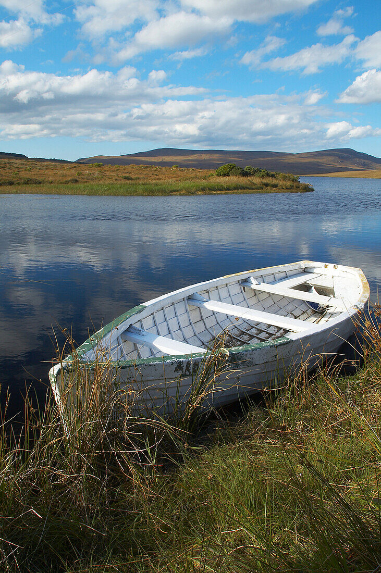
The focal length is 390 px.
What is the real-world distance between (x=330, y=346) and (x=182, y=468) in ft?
10.4

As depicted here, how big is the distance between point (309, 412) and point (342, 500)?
1.70 meters

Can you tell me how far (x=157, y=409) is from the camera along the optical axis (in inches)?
128

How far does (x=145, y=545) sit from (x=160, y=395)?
1.39 metres

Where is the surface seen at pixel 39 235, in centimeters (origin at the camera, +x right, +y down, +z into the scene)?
(-577, -196, 1479)

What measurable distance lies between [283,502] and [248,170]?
45.7m

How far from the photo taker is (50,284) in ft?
28.6

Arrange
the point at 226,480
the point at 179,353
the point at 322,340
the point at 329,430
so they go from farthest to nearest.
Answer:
the point at 322,340, the point at 179,353, the point at 329,430, the point at 226,480

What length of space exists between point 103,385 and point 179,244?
11.5 meters

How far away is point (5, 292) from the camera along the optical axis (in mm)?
8016

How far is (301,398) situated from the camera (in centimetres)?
348

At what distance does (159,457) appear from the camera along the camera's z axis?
2887mm

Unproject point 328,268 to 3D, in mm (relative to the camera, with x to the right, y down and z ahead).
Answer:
(2848, -382, 7988)

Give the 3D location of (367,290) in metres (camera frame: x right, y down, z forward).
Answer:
(2.94, 0.07, 6.44)

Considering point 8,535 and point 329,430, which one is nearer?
point 8,535

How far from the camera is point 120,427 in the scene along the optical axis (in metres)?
2.72

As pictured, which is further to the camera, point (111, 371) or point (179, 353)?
point (179, 353)

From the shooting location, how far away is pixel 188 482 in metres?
2.49

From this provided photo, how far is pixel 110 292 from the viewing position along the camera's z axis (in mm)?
8312

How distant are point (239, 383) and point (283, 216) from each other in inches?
773

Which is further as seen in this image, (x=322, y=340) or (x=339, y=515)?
(x=322, y=340)

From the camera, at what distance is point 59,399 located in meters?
2.91

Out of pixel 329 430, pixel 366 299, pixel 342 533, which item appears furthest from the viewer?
pixel 366 299
